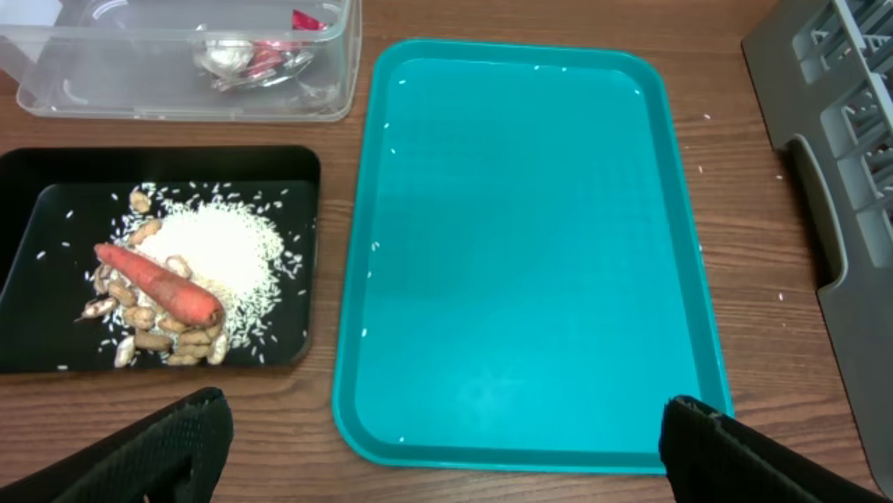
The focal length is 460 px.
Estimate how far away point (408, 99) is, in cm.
46.2
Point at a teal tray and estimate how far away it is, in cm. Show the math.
Pixel: (528, 327)
Endpoints: (349, 250), (701, 263)
Size in pixels = √((701 - 349)² + (263 - 250)²) = 352 px
True size ≈ 30.3 cm
Distance from the camera = focal length · true size / size in pixels = 460 · 30.3 / 352 = 39.6 cm
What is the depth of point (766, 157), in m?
0.46
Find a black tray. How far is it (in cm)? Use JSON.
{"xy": [57, 180], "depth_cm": 39.9}
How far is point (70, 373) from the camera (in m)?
0.34
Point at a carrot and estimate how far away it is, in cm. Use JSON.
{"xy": [187, 301], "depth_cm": 32.2}
